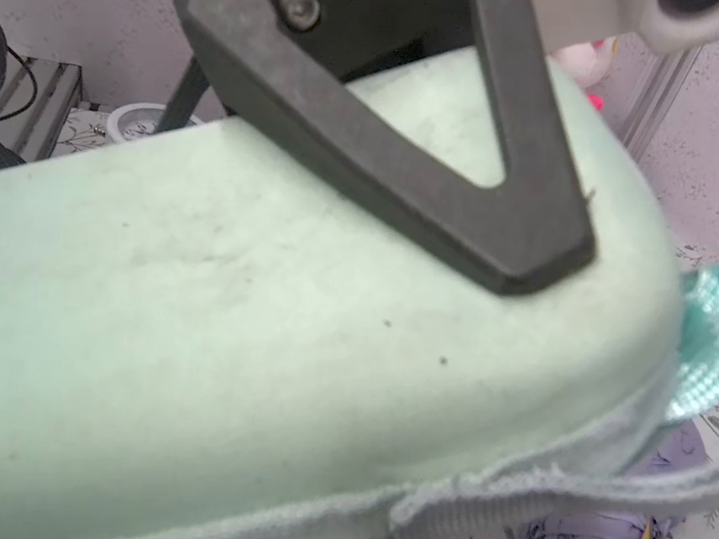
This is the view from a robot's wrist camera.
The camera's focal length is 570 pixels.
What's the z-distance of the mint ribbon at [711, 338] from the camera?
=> about 3.4in
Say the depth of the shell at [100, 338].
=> about 3.5in
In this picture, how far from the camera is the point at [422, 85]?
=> about 4.2in
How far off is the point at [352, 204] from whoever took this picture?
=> about 3.9in
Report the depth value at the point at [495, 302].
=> about 3.3in
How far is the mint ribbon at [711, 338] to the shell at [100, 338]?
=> about 3.7in
